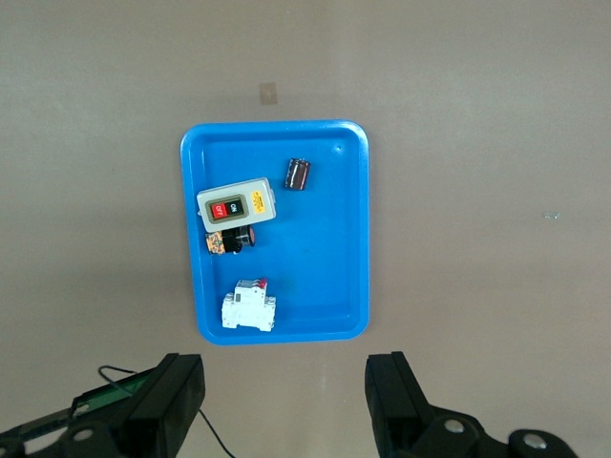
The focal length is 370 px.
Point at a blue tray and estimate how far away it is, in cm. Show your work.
Pixel: (310, 252)
Edge pixels: (273, 122), (282, 342)
Span in pixels = sqrt((282 - 273)**2 + (342 - 122)**2) = 220 px
True span ~ 32.9 cm
Distance = focal length * true span / span in pixels = 370 * 32.9 / 220 = 55.3 cm
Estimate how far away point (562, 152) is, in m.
0.558
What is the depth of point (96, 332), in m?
0.591
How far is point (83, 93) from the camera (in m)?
0.516
